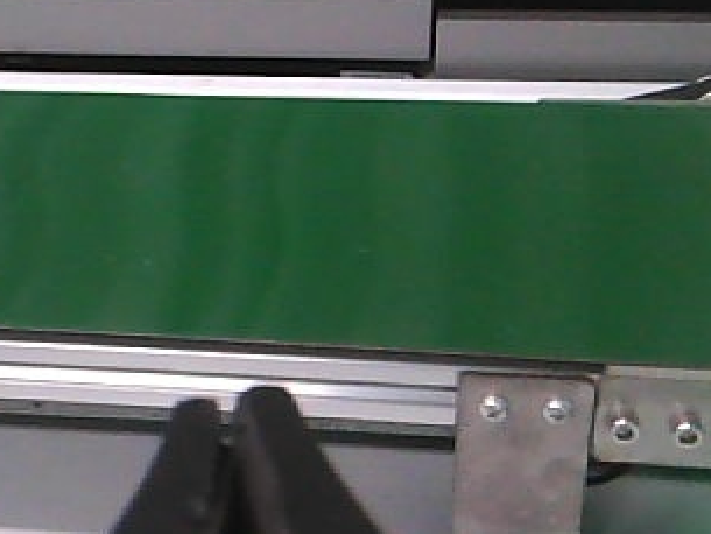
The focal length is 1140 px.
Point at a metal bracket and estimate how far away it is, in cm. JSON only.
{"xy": [521, 425], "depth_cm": 29.0}
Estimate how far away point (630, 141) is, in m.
0.386
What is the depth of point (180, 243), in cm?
34.1
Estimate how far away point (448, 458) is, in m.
0.351
